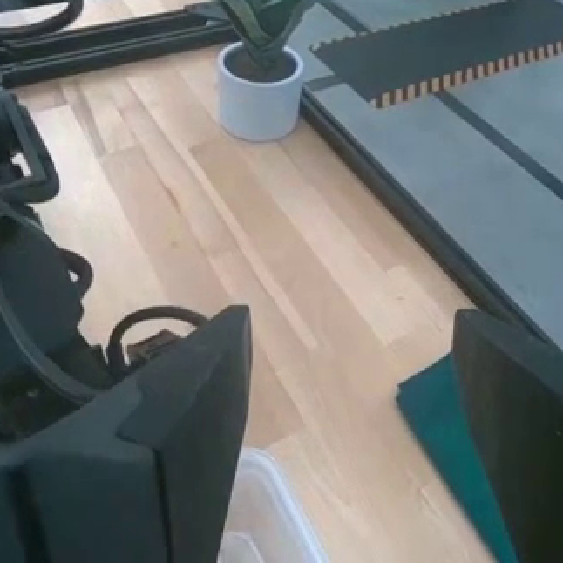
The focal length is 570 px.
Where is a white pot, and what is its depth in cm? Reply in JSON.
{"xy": [258, 107], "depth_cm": 62.1}
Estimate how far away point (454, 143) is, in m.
2.152
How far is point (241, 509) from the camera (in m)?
0.363
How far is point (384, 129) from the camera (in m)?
2.176
